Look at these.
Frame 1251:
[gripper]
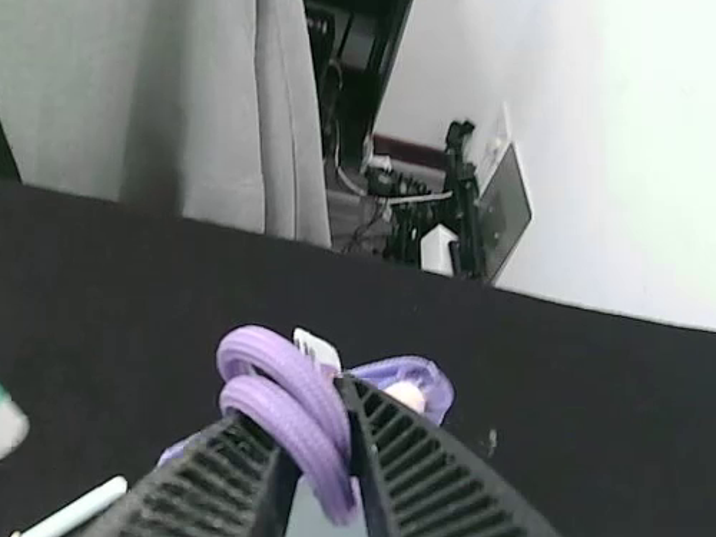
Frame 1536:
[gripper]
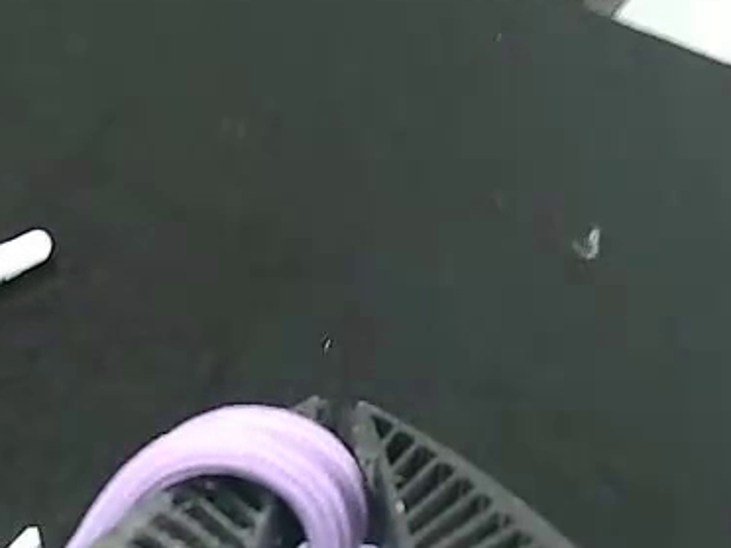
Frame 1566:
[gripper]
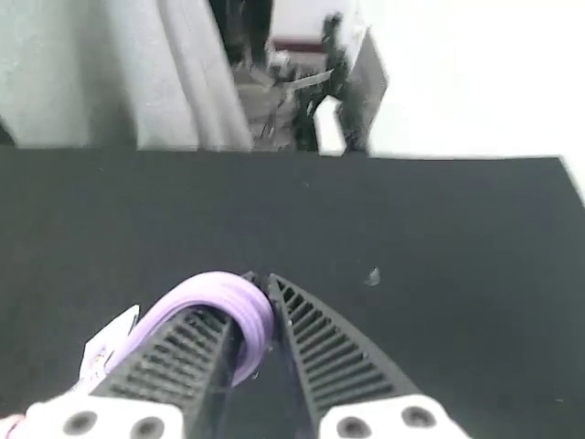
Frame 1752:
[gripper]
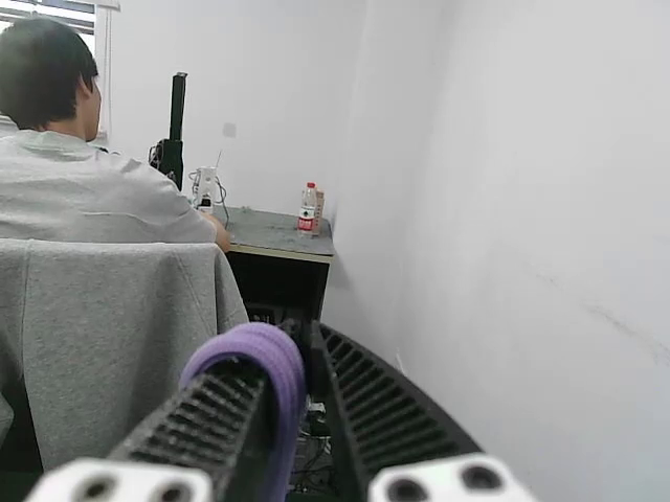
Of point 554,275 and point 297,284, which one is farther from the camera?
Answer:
In this photo, of point 297,284 and point 554,275, the more distant one is point 297,284.
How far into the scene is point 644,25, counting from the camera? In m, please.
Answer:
By my estimate, point 644,25 is 0.650 meters from the camera.
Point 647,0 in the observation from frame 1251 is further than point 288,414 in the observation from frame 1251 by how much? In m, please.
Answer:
The offset in depth of point 647,0 in the observation from frame 1251 relative to point 288,414 in the observation from frame 1251 is 0.863 meters.
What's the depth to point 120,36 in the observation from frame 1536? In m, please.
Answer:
The distance between the lens and point 120,36 in the observation from frame 1536 is 0.432 meters.
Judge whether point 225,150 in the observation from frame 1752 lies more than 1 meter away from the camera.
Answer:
yes
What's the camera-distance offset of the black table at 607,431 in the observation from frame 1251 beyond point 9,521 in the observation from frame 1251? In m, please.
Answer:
Along the optical axis, the black table at 607,431 in the observation from frame 1251 lies beyond point 9,521 in the observation from frame 1251 by 0.138 meters.
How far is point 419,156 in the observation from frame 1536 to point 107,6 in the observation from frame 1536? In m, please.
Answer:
The real-world distance between point 419,156 in the observation from frame 1536 and point 107,6 in the observation from frame 1536 is approximately 0.169 meters.
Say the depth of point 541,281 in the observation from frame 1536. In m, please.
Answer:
The distance from the camera to point 541,281 in the observation from frame 1536 is 0.431 meters.
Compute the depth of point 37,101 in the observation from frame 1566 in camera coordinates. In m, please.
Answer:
Along the camera's viewing axis, point 37,101 in the observation from frame 1566 is 0.582 meters out.
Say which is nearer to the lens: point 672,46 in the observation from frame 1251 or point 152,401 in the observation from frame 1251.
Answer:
Depth-wise, of point 672,46 in the observation from frame 1251 and point 152,401 in the observation from frame 1251, the nearer is point 152,401 in the observation from frame 1251.
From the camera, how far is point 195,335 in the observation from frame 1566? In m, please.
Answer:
Point 195,335 in the observation from frame 1566 sits 0.107 meters from the camera.
